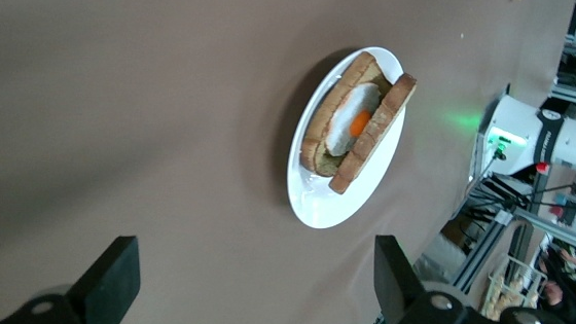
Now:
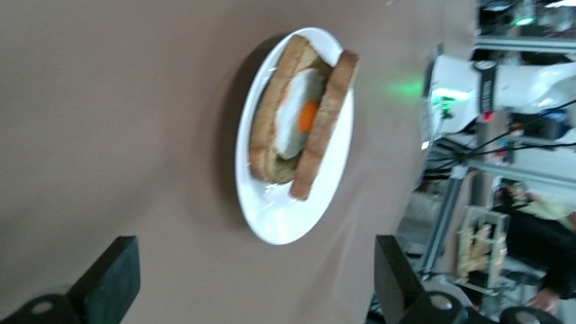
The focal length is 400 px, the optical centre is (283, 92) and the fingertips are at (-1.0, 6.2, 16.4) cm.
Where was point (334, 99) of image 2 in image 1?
[386, 114]
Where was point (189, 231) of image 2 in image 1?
[241, 195]
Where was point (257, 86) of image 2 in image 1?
[322, 88]
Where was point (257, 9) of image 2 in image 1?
[336, 23]
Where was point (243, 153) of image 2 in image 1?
[298, 142]
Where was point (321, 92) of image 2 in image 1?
[376, 105]
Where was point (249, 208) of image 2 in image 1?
[293, 189]
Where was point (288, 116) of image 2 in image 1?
[342, 120]
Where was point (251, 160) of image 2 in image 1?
[303, 149]
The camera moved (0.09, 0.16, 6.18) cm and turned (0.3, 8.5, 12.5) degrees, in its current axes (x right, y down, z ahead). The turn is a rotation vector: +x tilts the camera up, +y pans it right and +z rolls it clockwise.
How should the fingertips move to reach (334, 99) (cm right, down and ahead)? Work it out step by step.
In image 1: (386, 114)
Lens distortion: small
With the camera's turn undone = (386, 114) rotated by (-0.3, -8.5, -12.5) degrees = (328, 100)
Disparity in x = 328 − 334 = -6 px, too small to triangulate
Depth ≈ 35.2 cm
Right of the camera = (x − centre x) × depth / focal length = (334 − 283) × 35.2 / 400 = 4.5 cm
Down from the camera = (y − centre y) × depth / focal length = (99 − 92) × 35.2 / 400 = 0.6 cm
Offset = (right, down, depth) − fingertips = (4.5, 0.6, 35.2) − (-1.0, 6.2, 16.4) = (5.5, -5.6, 18.8) cm
Is that point where the fingertips would close? no
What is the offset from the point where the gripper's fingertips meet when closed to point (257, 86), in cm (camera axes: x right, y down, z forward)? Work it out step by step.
In image 1: (322, 88)
Lens distortion: small
With the camera's turn undone = (322, 88) rotated by (-0.3, -8.5, -12.5) degrees = (261, 88)
Disparity in x = 261 − 257 = 4 px, too small to triangulate
Depth ≈ 35.3 cm
Right of the camera = (x − centre x) × depth / focal length = (257 − 283) × 35.3 / 400 = -2.3 cm
Down from the camera = (y − centre y) × depth / focal length = (86 − 92) × 35.3 / 400 = -0.5 cm
Offset = (right, down, depth) − fingertips = (-2.3, -0.5, 35.3) − (-1.0, 6.2, 16.4) = (-1.3, -6.7, 18.9) cm
Is that point where the fingertips would close? no
